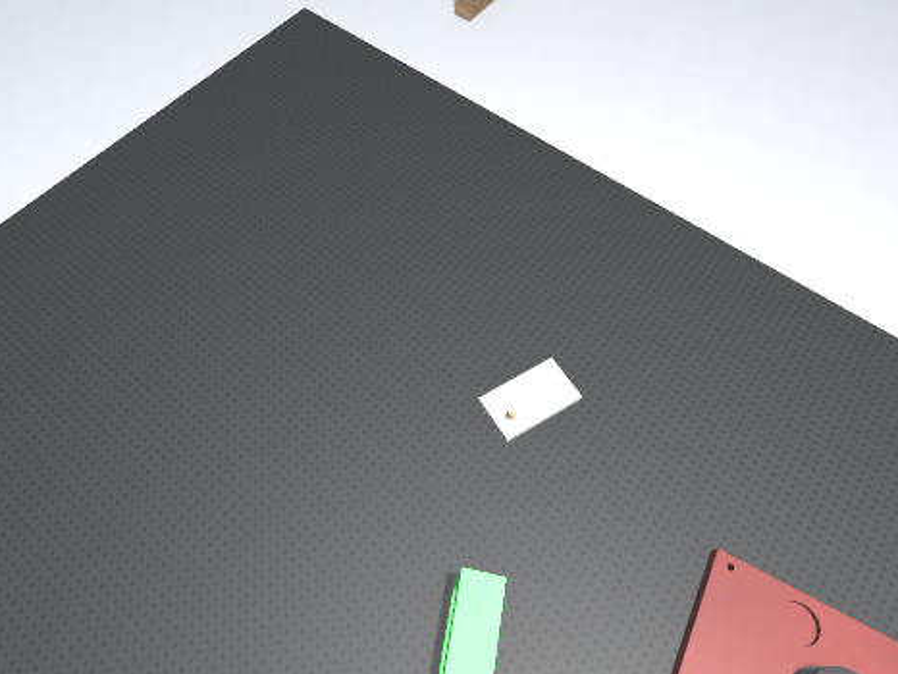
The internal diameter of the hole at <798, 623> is 3.2 cm.
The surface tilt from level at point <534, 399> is 0°.
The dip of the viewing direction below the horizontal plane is 61°.
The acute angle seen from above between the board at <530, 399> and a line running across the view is 33°.
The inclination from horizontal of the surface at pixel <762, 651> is 0°.
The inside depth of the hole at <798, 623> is 0.5 cm.
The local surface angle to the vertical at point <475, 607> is 90°.
